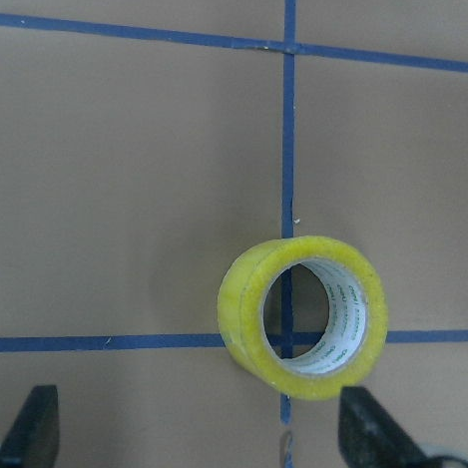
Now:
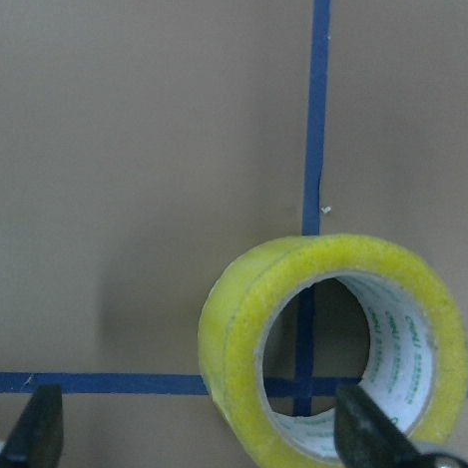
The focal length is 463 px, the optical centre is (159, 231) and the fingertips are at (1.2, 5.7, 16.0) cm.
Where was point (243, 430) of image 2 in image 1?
[257, 362]
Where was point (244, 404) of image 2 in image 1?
[254, 343]
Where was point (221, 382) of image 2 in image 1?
[238, 330]
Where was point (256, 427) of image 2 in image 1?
[265, 360]
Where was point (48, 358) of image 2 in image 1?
[120, 326]
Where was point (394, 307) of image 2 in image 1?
[341, 281]
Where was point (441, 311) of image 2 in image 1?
[369, 281]
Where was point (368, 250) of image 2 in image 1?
[323, 245]
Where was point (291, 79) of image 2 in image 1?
[271, 136]
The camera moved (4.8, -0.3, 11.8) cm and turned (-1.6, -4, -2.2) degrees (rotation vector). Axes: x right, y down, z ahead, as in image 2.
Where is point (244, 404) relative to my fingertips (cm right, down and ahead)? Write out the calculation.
Match in image 1: (254, 343)
Lens distortion: small
Corrected for the turn = (254, 343) rotated by (1.6, 4, 2.2) degrees = (283, 335)
Disparity in y = 335 - 404 = -69 px
Pixels from centre = 335 - 231 = 104 px
Depth = (focal length * move down - pixels from centre * move ahead) / disparity = (463 * (-0.3) - 104 * 11.8) / (-69) = (-138.9 - 1227.2) / (-69) = -1366.1 / (-69) = 19.8 cm
Right of the camera = (x - centre x) * depth / focal length = (244 - 159) * 19.8 / 463 = 3.6 cm
Down from the camera = (y - centre y) * depth / focal length = (404 - 231) * 19.8 / 463 = 7.4 cm
From the fingertips = (right, down, depth) - fingertips = (3.6, 7.4, 19.8) - (1.2, 5.7, 16.0) = (2.4, 1.7, 3.8) cm
Would closing now pinch that exact spot? no
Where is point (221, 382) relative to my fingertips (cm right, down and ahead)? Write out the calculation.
Match in image 1: (238, 330)
Lens distortion: small
Corrected for the turn = (238, 330) rotated by (1.6, 4, 2.2) degrees = (267, 321)
Disparity in y = 321 - 382 = -61 px
Pixels from centre = 321 - 231 = 90 px
Depth = (focal length * move down - pixels from centre * move ahead) / disparity = (463 * (-0.3) - 90 * 11.8) / (-61) = (-138.9 - 1062) / (-61) = -1200.9 / (-61) = 19.7 cm
Right of the camera = (x - centre x) * depth / focal length = (221 - 159) * 19.7 / 463 = 2.6 cm
Down from the camera = (y - centre y) * depth / focal length = (382 - 231) * 19.7 / 463 = 6.4 cm
From the fingertips = (right, down, depth) - fingertips = (2.6, 6.4, 19.7) - (1.2, 5.7, 16.0) = (1.4, 0.7, 3.7) cm
Would closing now pinch that exact spot? no
